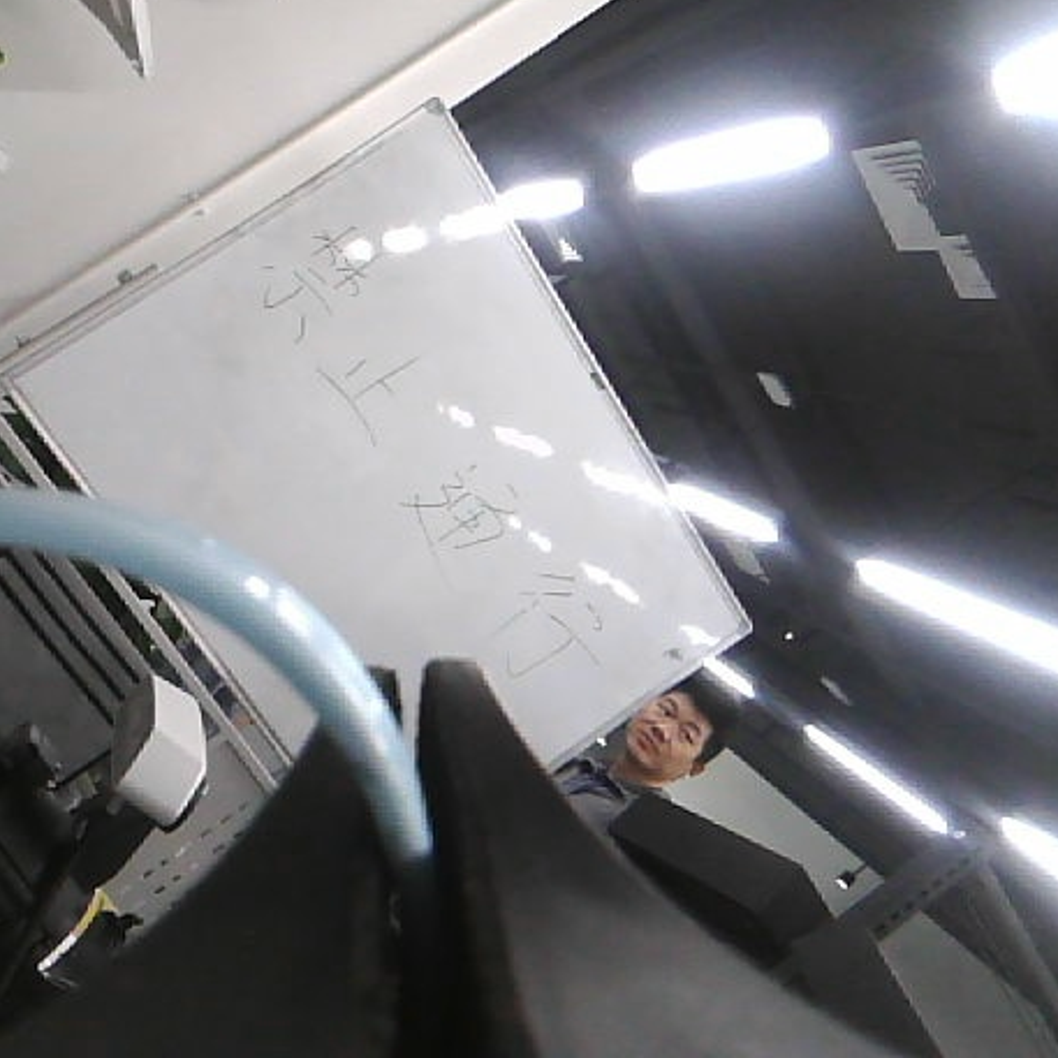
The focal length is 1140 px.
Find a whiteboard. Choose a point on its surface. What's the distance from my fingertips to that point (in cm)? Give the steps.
Where the fingertips would meet: at (413, 742), depth ≈ 12.0 cm
Whiteboard: at (392, 478), depth ≈ 203.1 cm
Forward = object depth − fingertip depth = 203.1 − 12.0 = 191.1 cm
Right of the fingertips ≈ -3.3 cm
Down from the fingertips ≈ 0.6 cm
Straight-line distance = √(forward² + right² + down²) = √(191.1² + (-3.3)² + 0.6²) = 191.1 cm
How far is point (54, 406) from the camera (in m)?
1.910
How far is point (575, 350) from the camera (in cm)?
204.4
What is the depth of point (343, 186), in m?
1.952
